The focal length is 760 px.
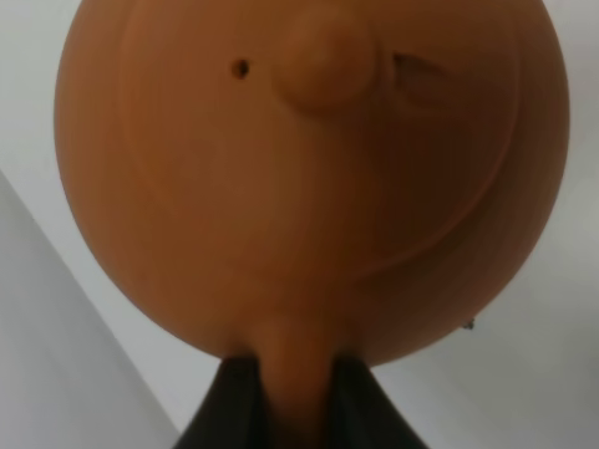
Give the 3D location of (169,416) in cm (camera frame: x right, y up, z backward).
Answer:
(-6.5, -9.6, -38.4)

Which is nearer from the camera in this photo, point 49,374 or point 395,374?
point 395,374

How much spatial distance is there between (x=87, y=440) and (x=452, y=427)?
22.7 centimetres

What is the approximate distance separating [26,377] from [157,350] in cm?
9.5

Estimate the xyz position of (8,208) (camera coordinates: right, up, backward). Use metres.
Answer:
(-0.163, 0.009, -0.419)

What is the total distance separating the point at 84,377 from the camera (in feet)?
1.40

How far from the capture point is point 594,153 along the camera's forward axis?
0.697 ft

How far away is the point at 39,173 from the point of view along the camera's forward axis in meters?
0.39

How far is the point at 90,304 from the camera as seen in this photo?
402mm

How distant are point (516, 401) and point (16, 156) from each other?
27.8 cm

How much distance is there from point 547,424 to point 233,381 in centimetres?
18.5

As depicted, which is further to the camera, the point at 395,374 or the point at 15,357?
the point at 15,357

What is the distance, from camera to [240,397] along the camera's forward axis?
0.09 m

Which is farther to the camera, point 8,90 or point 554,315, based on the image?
point 8,90

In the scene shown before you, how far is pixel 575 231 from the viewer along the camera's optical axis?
0.731 feet

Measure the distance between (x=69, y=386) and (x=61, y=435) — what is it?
0.088 ft

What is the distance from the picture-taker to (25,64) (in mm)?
350

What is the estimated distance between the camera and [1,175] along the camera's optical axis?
1.369 ft

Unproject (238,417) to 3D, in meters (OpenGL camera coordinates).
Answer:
(-0.007, -0.021, -0.085)

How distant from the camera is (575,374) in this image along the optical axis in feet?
0.78

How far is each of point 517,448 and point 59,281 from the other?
10.12 inches
